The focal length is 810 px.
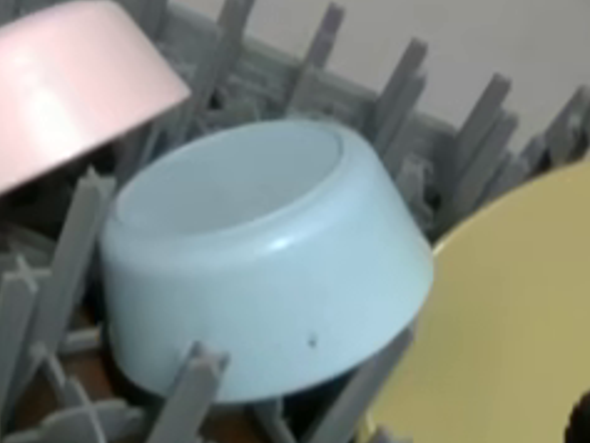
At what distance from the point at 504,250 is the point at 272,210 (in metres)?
0.10

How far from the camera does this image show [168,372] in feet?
0.82

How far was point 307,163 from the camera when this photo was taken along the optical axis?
0.27m

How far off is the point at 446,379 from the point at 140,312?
10.4cm

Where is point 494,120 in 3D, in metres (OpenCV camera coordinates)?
(0.116, -0.061, 0.501)

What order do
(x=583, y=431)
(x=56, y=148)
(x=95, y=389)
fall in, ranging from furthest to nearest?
(x=95, y=389) → (x=56, y=148) → (x=583, y=431)

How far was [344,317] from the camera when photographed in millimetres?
245

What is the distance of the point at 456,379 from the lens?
0.910 ft

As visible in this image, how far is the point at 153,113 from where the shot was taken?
26.5 centimetres

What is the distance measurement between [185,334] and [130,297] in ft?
0.07

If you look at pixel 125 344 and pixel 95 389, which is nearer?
pixel 125 344

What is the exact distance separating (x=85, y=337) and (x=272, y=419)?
0.252ft

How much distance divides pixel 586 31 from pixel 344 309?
0.41m

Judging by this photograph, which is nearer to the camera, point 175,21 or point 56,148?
point 56,148

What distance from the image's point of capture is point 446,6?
581 millimetres

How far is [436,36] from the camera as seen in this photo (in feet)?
1.94

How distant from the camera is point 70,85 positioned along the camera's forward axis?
0.25m

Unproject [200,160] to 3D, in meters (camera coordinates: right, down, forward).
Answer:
(-0.035, -0.022, 0.291)

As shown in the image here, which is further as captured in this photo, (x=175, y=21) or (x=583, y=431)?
(x=175, y=21)

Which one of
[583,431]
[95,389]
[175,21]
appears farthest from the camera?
[175,21]

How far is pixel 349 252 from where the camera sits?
0.805 feet

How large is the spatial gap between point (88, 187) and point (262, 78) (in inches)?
12.04

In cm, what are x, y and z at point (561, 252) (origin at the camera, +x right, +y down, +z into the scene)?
(8.9, 1.0, 29.2)
